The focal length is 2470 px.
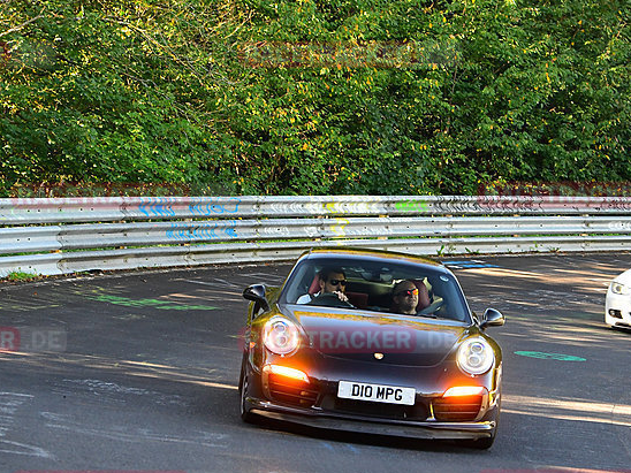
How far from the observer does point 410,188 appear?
55.8 m

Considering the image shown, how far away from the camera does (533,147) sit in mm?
60292

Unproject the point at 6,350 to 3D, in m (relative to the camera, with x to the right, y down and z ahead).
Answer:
(-2.61, 0.96, 20.86)

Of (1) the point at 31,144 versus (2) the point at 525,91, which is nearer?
(1) the point at 31,144

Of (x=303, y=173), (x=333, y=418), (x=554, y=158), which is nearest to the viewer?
(x=333, y=418)

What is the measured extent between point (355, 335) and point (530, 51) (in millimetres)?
42798

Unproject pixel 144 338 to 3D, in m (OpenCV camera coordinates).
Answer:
(-1.62, 0.97, 23.38)

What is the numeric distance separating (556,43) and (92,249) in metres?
28.5

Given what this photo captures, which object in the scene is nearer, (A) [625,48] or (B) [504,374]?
(B) [504,374]

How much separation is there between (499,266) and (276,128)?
21.3 ft

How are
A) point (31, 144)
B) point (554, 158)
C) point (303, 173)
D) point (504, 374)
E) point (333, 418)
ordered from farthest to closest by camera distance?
1. point (554, 158)
2. point (303, 173)
3. point (31, 144)
4. point (504, 374)
5. point (333, 418)

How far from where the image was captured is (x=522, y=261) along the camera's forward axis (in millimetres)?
46949

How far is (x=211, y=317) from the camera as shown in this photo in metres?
27.4

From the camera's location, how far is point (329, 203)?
44.3 meters

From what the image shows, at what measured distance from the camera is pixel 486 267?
1727 inches

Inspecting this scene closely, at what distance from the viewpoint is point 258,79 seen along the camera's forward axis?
48.2 meters

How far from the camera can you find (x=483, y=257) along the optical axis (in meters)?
48.1

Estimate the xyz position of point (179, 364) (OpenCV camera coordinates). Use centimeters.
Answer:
(-115, 108, 2087)

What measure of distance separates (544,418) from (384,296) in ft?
5.01

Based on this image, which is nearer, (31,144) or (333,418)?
(333,418)

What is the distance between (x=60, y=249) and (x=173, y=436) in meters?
18.4

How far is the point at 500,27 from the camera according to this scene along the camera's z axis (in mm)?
58666

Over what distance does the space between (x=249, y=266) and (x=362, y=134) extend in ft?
47.2
